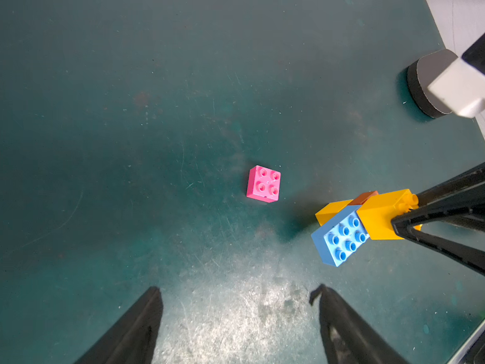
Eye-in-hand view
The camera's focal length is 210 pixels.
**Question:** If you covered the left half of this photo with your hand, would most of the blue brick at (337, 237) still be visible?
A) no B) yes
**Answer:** B)

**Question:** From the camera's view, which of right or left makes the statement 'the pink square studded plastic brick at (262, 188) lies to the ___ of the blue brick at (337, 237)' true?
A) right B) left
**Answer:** B)

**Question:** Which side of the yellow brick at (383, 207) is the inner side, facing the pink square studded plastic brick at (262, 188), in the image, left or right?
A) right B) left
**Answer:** B)

